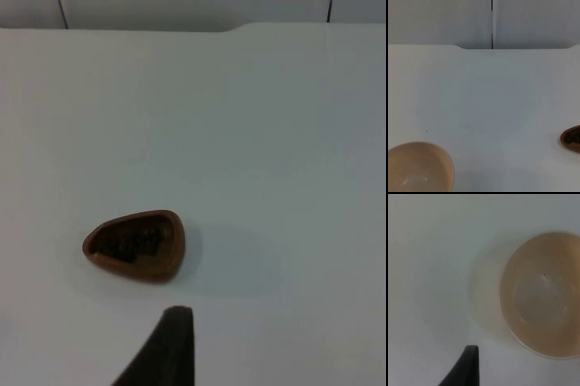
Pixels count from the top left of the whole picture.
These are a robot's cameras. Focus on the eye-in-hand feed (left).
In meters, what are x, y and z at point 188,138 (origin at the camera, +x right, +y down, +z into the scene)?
(-0.005, -0.064, 0.578)

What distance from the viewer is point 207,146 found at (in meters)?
0.57

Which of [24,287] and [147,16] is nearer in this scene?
[24,287]

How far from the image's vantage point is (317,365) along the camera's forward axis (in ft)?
1.27

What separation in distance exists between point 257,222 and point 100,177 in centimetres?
18.3

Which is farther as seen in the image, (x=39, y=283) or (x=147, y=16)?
(x=147, y=16)

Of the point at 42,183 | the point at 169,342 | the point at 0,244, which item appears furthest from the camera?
the point at 42,183

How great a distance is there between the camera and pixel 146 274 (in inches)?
17.19

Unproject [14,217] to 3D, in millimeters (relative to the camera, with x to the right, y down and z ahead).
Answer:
(-183, 26, 515)

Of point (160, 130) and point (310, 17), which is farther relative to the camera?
point (310, 17)

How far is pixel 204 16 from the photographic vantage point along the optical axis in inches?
28.89

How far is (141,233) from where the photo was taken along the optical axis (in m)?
0.47

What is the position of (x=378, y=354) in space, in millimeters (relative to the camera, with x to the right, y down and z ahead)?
(150, 130, 390)

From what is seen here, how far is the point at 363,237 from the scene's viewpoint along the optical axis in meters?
0.47

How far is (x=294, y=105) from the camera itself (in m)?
0.60

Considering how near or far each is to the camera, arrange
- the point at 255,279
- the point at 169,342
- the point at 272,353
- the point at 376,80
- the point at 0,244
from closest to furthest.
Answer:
the point at 169,342 → the point at 272,353 → the point at 255,279 → the point at 0,244 → the point at 376,80

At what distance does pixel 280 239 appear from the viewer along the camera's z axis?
0.47 metres

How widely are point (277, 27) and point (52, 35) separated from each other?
13.05 inches

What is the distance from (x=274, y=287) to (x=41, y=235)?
0.24 m

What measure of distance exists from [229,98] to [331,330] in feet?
1.08

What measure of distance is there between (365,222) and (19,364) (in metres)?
0.34

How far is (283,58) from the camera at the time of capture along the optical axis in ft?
2.21

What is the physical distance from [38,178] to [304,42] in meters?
0.41
